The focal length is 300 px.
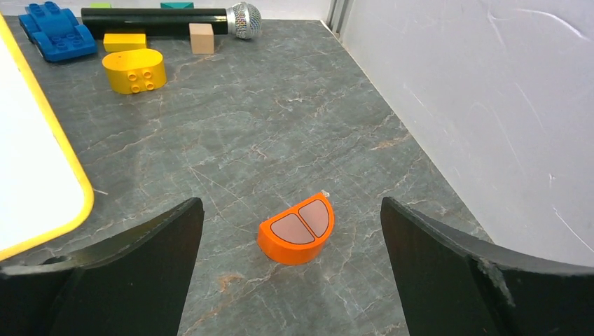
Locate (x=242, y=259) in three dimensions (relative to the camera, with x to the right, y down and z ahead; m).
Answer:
(-0.043, 0.074, 0.247)

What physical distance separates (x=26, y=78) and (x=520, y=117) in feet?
1.35

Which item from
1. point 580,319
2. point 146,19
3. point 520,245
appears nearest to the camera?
point 580,319

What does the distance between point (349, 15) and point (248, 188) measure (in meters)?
0.41

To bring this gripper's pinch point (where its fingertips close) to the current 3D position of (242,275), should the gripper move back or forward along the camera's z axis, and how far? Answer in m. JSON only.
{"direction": "forward", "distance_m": 0.089}

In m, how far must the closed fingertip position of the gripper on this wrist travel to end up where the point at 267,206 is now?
0.14

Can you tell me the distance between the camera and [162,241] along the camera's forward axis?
0.333 feet

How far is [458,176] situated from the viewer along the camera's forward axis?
37.8 centimetres

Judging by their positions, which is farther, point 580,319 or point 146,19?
point 146,19

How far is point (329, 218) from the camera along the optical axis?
24.8cm

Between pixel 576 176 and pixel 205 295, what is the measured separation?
12.82 inches

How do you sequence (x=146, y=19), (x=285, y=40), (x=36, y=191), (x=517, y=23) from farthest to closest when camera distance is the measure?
1. (x=285, y=40)
2. (x=146, y=19)
3. (x=517, y=23)
4. (x=36, y=191)

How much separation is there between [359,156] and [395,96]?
17.5 cm

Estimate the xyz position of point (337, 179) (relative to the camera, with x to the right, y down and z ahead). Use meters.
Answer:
(0.045, 0.011, 0.319)

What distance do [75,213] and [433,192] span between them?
33.0cm

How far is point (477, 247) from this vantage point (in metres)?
0.09

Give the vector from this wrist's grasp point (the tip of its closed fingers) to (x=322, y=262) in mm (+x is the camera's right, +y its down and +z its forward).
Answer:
(24, 62, 107)

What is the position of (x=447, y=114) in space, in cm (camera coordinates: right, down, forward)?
(19.2, -6.9, 37.8)

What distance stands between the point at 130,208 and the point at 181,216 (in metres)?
0.17

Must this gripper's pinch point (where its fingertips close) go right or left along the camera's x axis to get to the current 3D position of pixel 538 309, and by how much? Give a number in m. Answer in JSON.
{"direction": "right", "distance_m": 0.045}

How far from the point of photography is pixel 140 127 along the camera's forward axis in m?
0.32

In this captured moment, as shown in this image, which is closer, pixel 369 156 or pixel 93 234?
pixel 93 234

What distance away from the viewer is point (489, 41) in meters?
0.32

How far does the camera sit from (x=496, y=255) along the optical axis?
78 millimetres

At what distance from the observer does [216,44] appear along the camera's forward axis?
448 millimetres

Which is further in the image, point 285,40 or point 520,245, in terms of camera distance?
point 285,40

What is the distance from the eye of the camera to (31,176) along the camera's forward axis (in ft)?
0.66
